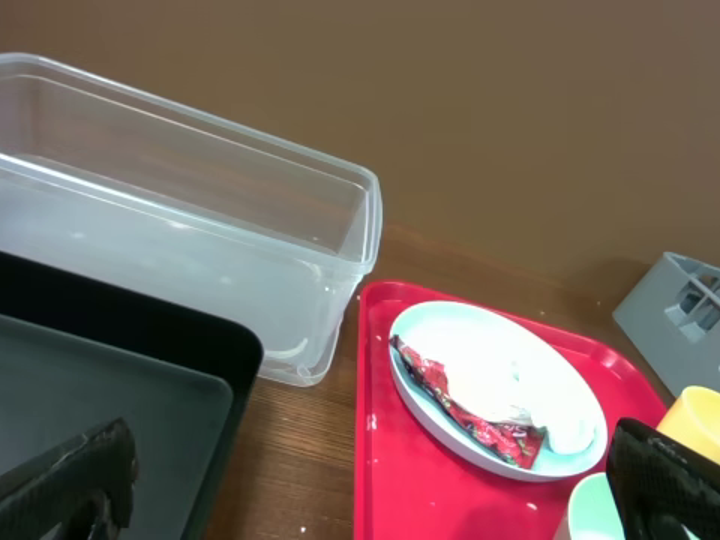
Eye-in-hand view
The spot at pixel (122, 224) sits 28 centimetres from the camera.
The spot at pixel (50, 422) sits 25 centimetres from the camera.
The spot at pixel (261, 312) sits 31 centimetres from the camera.
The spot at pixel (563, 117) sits 54 centimetres from the camera.
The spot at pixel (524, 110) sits 54 centimetres from the camera.
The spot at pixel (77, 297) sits 30 centimetres from the camera.
